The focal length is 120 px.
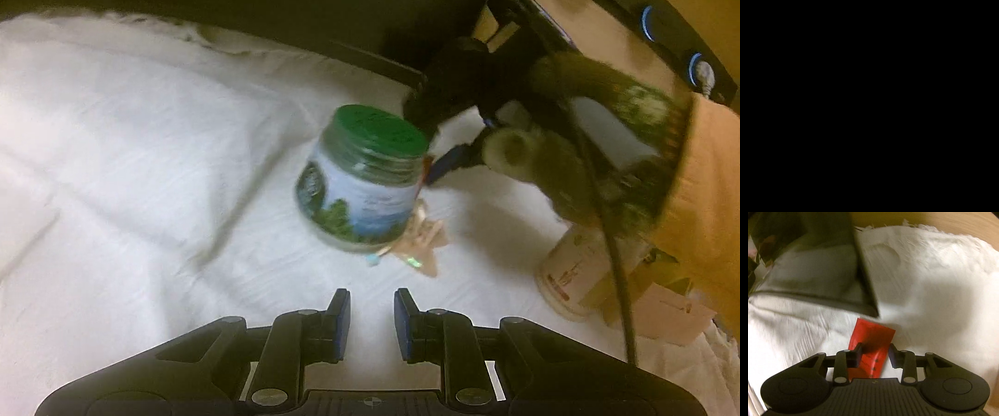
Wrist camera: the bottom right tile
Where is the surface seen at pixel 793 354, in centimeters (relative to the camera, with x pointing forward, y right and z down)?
(16.4, -14.2, 6.1)

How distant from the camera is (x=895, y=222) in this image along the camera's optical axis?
0.127 meters

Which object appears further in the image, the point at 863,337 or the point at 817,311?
the point at 817,311

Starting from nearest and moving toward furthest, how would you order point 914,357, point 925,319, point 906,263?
point 914,357 < point 906,263 < point 925,319

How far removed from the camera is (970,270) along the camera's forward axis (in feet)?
0.356

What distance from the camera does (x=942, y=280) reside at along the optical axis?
0.426 feet

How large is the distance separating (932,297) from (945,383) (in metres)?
0.122

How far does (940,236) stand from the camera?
3.87 inches

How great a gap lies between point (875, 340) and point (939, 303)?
0.099 metres

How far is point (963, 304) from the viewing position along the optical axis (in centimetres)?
13.5

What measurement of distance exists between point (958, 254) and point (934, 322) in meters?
0.101

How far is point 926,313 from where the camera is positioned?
0.510 ft

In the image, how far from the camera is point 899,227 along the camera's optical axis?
4.34 inches

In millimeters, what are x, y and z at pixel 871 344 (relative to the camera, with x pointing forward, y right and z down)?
(130, -4, 28)

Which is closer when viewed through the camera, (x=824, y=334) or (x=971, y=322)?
(x=971, y=322)

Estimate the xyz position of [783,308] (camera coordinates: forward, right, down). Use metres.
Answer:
(0.218, -0.216, -0.026)

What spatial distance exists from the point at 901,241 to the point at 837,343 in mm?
179

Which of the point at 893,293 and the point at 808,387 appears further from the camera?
the point at 893,293

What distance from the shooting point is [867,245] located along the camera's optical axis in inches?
5.01

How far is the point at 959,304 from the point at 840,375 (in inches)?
6.60

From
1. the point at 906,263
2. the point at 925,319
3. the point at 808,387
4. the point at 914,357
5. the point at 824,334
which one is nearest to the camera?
the point at 808,387

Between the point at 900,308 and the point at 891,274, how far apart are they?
5.2 centimetres

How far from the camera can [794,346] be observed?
0.554ft
